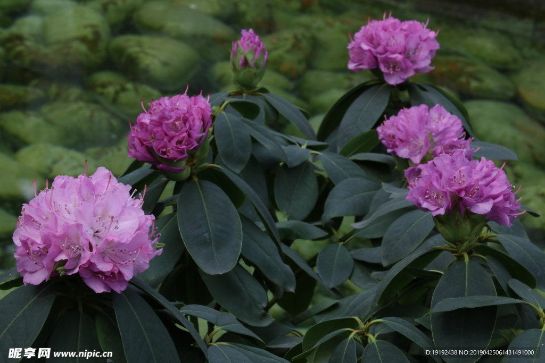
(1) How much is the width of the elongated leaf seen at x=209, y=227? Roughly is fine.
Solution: 59 mm
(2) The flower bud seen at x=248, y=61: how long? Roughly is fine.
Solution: 82 mm
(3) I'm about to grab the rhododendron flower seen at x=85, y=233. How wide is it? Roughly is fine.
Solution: 125 mm
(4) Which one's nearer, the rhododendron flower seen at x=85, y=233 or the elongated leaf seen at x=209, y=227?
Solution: the rhododendron flower
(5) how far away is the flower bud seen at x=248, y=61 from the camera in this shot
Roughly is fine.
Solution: 1052 mm
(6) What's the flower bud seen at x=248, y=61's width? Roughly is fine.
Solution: 46 mm
